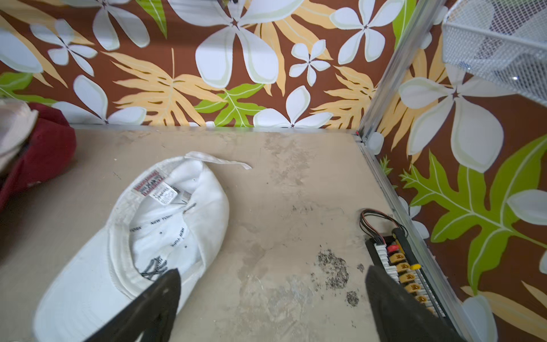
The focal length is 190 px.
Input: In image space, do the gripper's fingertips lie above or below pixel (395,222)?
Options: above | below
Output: below
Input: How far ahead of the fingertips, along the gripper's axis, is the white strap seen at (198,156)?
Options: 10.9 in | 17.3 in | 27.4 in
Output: 10.9 in
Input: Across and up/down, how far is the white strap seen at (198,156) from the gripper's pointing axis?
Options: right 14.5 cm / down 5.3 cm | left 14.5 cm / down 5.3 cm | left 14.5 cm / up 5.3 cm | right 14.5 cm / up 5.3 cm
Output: left 14.5 cm / down 5.3 cm
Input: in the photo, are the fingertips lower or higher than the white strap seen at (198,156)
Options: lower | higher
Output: lower
